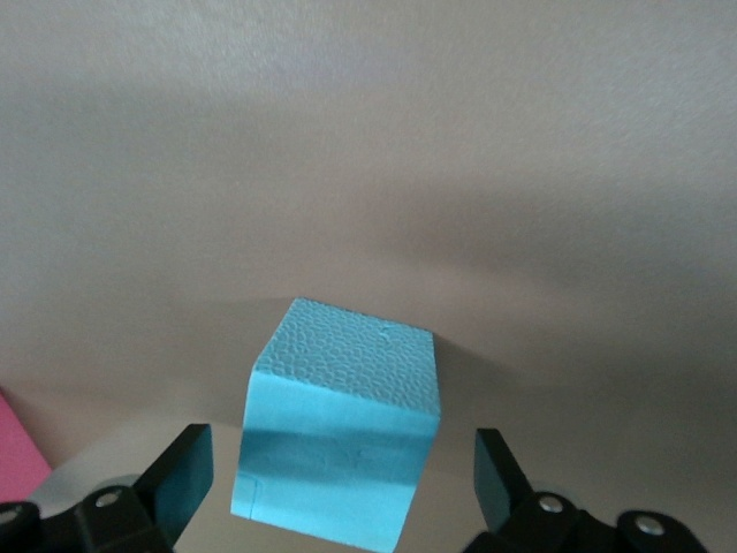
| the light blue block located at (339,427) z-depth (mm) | 136 |
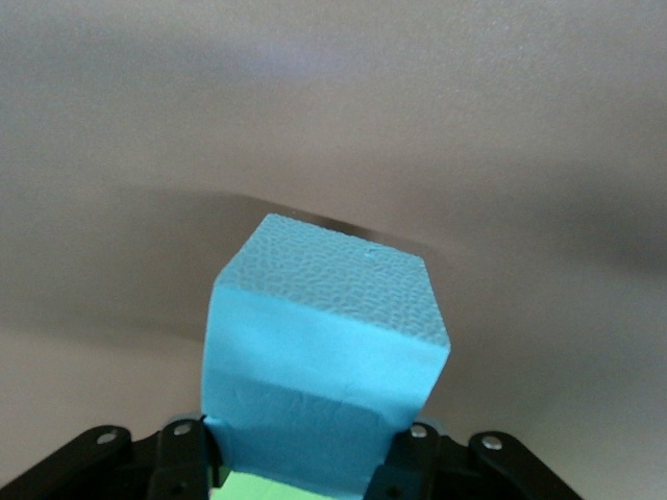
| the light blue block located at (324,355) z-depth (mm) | 97 |
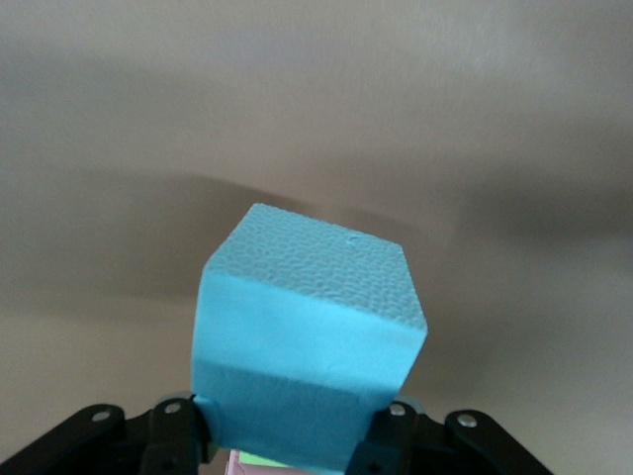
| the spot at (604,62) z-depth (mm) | 196 |
